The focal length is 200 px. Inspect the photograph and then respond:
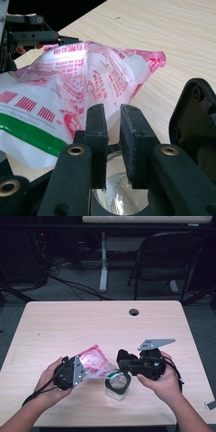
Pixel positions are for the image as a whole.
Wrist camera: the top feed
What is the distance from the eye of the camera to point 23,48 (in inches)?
8.51

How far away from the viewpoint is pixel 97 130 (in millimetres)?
81

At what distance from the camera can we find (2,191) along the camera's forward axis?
0.054m

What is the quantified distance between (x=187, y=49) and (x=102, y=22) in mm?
238

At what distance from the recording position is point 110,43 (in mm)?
439

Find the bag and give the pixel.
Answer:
(53, 90)

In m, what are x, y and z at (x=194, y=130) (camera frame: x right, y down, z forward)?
(0.059, 0.016, 0.138)

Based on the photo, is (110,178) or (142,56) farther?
(110,178)

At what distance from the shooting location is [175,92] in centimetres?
31.9

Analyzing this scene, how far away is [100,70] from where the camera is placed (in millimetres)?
174

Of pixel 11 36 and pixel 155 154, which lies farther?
pixel 11 36

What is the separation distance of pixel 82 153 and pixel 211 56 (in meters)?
0.350

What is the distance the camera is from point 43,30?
0.219m

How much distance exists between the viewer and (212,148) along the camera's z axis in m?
0.119

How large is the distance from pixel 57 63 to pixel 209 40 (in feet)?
1.001

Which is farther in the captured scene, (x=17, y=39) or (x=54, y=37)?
(x=54, y=37)

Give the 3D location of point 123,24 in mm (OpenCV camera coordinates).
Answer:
(37, -200, 472)

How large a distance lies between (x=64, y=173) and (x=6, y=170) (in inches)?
16.11
